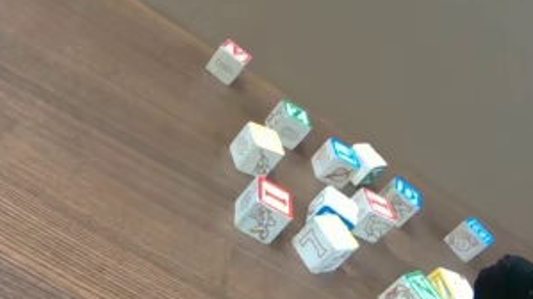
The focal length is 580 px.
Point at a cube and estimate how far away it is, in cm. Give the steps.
Location: (264, 205)
Edges: (245, 232), (281, 188)
Apparent span = sqrt((281 - 245)**2 + (232 - 188)**2) = 57 px
Real span ~ 4.1 cm
Depth = focal length * real span / apparent span = 580 * 4.1 / 57 = 41.7 cm
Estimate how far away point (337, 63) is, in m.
0.63
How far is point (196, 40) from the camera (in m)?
0.63
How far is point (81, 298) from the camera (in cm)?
29.3
